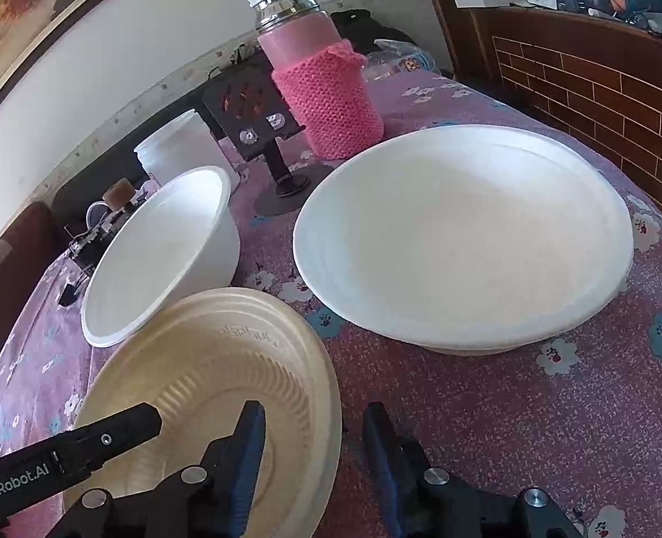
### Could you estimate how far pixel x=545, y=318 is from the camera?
roughly 84 mm

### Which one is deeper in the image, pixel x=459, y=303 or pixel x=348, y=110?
pixel x=348, y=110

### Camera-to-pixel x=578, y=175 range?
roughly 132 mm

